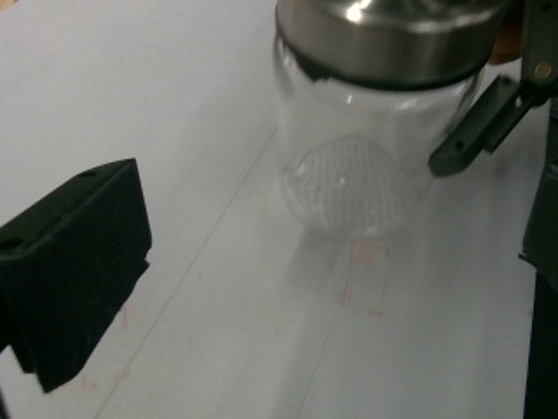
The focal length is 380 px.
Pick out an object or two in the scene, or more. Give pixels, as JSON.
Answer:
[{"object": "clear glass jar", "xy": [354, 164]}]

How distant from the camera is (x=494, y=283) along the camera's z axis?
0.224 m

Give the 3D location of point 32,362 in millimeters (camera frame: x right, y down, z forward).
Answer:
(-38, 24, 62)

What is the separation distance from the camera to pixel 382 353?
0.205m

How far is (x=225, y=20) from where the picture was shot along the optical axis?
1.209ft

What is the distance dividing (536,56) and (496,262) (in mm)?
152

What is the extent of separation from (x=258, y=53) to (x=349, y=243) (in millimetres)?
201

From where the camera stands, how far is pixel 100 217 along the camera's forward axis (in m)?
0.073

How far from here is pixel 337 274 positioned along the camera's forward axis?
0.231m

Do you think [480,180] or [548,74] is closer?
[548,74]

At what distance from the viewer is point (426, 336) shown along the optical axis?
209 millimetres

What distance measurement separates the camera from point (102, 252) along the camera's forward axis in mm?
73

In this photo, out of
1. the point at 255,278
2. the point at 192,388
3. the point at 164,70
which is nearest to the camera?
the point at 192,388

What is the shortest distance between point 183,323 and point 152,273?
0.038 m

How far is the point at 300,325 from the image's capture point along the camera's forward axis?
8.48 inches

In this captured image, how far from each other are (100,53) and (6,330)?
346 mm

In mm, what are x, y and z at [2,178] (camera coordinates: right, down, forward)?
(-189, -21, 277)

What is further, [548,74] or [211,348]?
[211,348]
